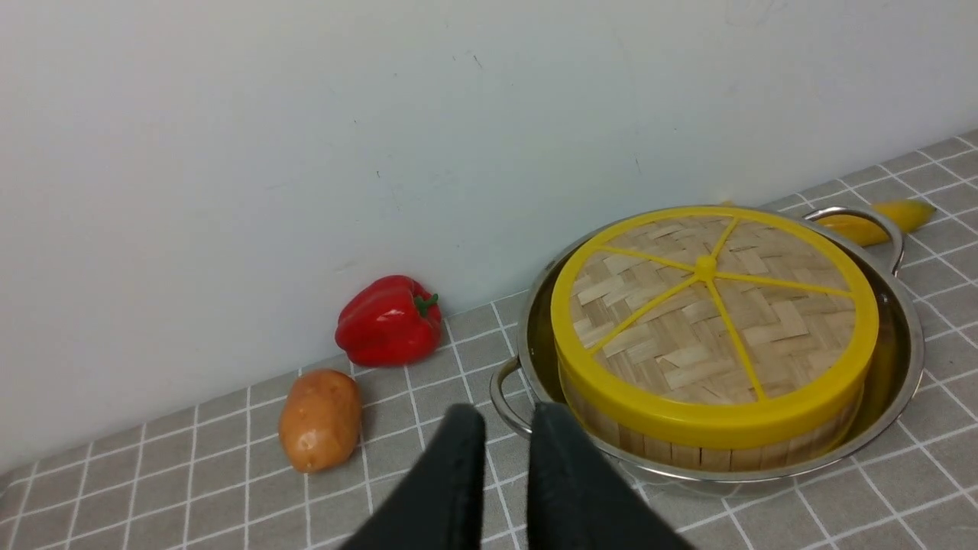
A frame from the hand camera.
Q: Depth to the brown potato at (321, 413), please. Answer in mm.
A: 522
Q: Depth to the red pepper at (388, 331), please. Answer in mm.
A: 580
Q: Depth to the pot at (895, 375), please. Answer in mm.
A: 473
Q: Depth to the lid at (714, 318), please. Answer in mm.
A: 478
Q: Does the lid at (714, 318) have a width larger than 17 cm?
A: Yes
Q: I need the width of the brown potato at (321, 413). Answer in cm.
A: 6.0
